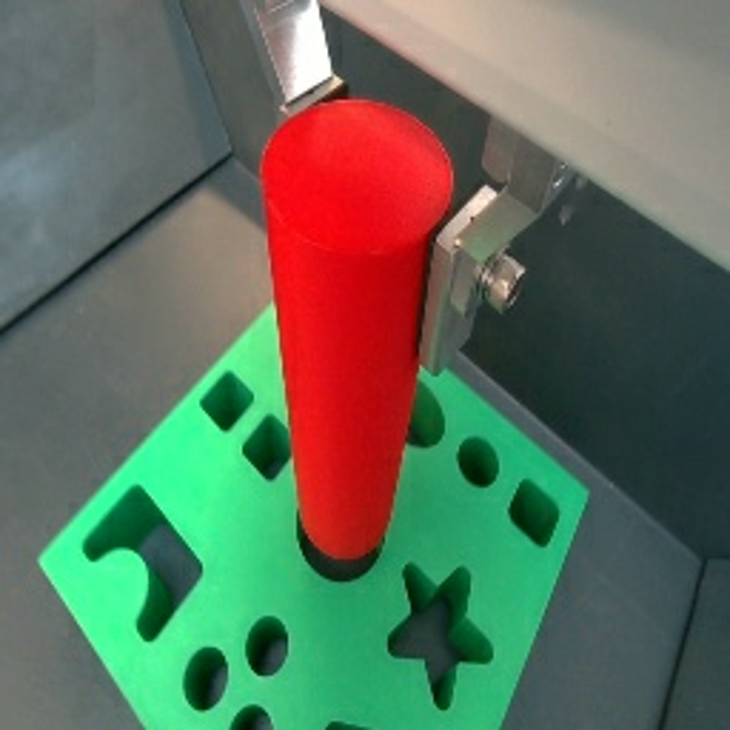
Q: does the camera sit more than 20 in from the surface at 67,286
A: No.
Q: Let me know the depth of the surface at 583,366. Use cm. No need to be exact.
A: 32 cm.
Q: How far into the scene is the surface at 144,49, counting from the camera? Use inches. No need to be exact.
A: 17 in.
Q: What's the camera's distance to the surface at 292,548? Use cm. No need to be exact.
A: 25 cm.
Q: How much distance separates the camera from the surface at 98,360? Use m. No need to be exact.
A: 0.35 m.
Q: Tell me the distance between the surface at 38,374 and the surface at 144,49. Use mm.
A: 250 mm.
